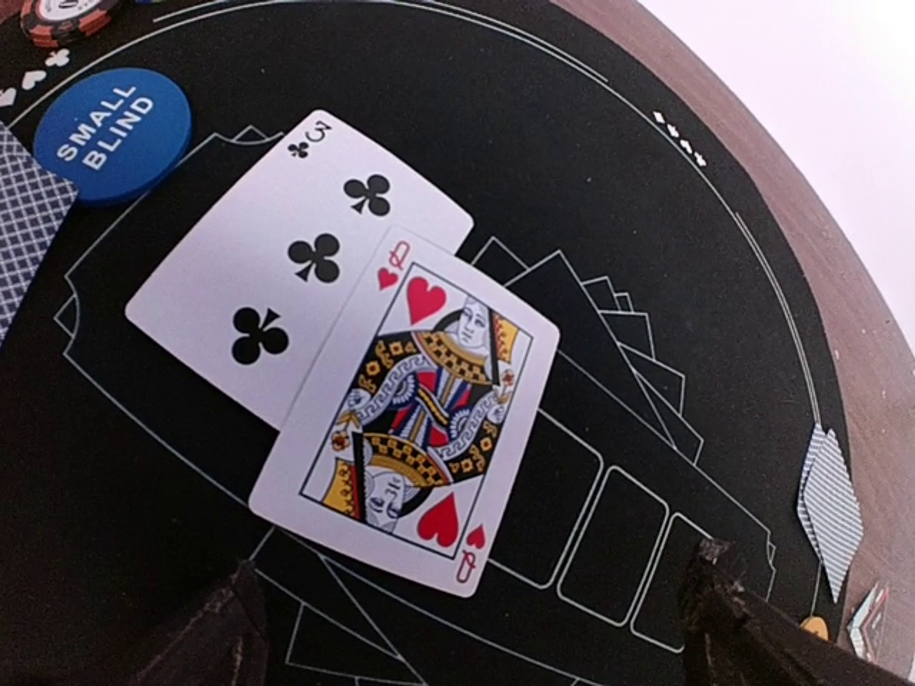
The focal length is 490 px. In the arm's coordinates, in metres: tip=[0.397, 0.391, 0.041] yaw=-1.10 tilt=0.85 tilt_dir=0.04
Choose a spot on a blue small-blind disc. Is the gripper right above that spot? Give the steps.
Blue small-blind disc: pixel (116, 132)
Where the gripper would land: (433, 583)
Offset right in the picture ~ -0.099 m
Offset up in the picture ~ 0.109 m
Picture right, in the arm's axes = (cos(yaw), sin(yaw)) = (cos(-1.10), sin(-1.10)) = (0.454, -0.891)
Picture up, in the arm's axes = (-sin(yaw), cos(yaw)) = (0.891, 0.454)
Move = offset right * picture right + offset up * picture up = -0.099 * (0.454, -0.891) + 0.109 * (0.891, 0.454) = (0.052, 0.138) m
Goal = tip + move = (0.397, 0.391) + (0.052, 0.138) = (0.449, 0.529) m
Length of the move = sqrt(0.052**2 + 0.138**2) = 0.147 m
Lined up (within 0.02 m)? 0.147 >= 0.02, so no
